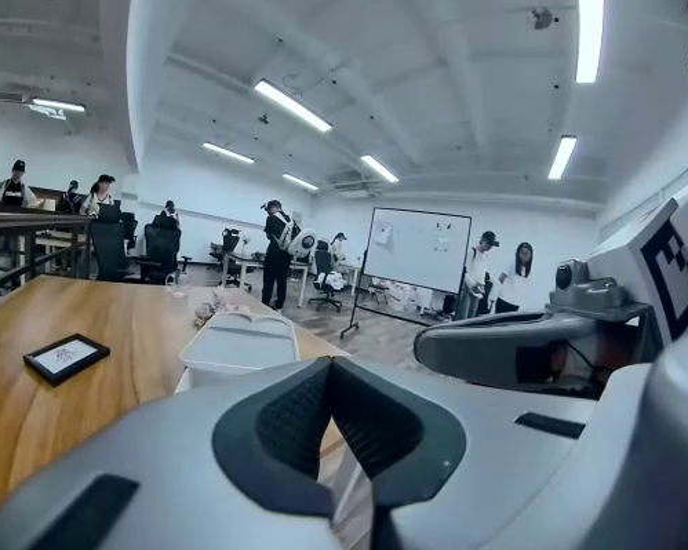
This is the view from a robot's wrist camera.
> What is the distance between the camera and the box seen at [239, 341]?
approx. 0.38 m
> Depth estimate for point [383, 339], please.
approx. 2.89 m
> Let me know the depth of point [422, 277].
approx. 2.42 m
